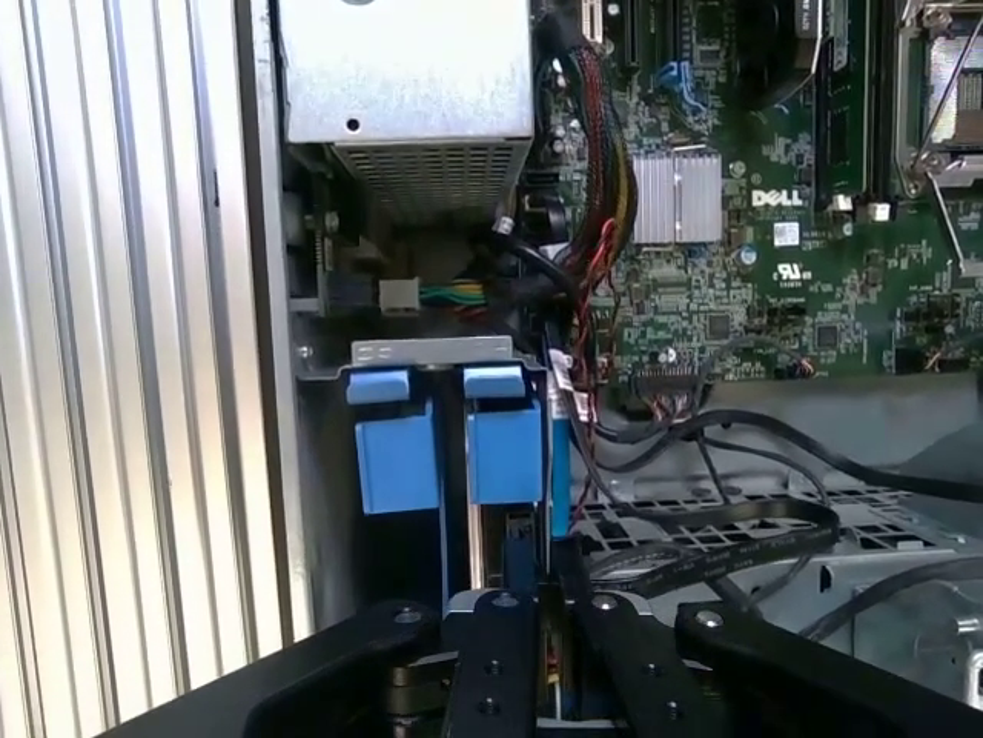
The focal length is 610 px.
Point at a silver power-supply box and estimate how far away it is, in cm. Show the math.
Location: (415, 88)
Edges: (284, 112), (532, 112)
Size in pixels = 532 - 284 = 248 px
Actual size ≈ 6.2 cm
Depth = focal length · actual size / size in pixels = 610 · 6.2 / 248 = 15.2 cm
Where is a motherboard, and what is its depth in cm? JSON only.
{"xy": [784, 229], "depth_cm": 30.6}
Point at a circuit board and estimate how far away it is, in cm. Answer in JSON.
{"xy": [862, 295], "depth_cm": 31.4}
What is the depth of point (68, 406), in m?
0.31
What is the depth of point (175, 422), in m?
0.32
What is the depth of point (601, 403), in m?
0.31
